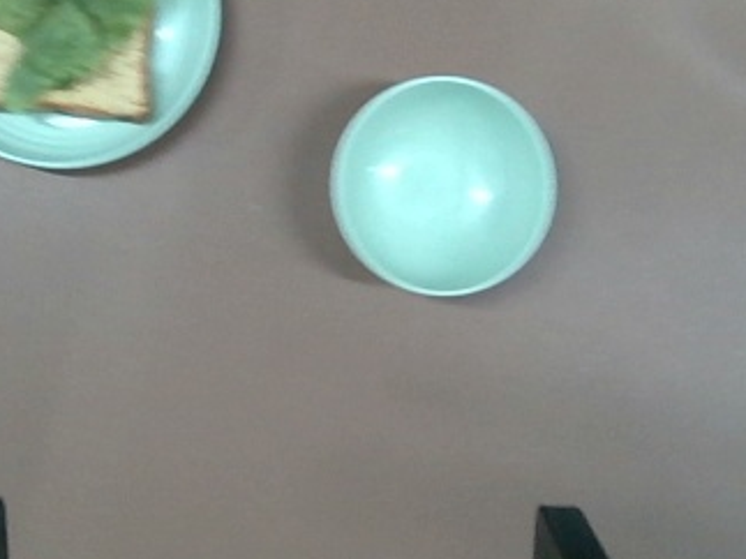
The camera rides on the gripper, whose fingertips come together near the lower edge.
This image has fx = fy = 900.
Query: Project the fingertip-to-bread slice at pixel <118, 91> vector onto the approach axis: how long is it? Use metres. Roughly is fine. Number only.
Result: 0.42
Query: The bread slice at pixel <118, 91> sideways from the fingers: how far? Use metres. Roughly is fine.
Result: left 0.12
